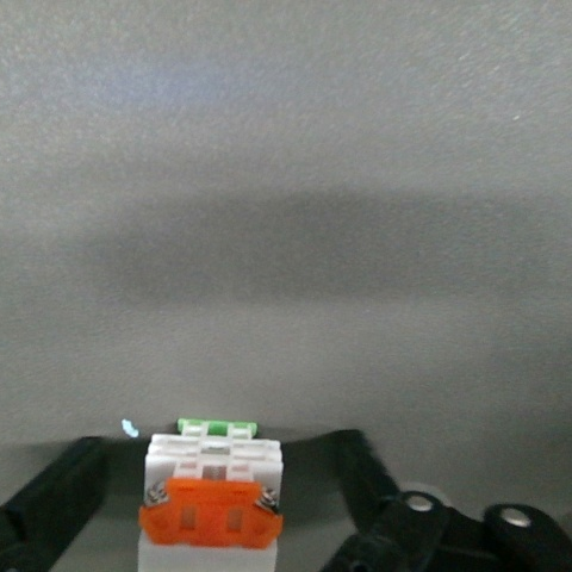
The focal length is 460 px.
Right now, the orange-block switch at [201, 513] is 1.8 inches from the gripper tips.
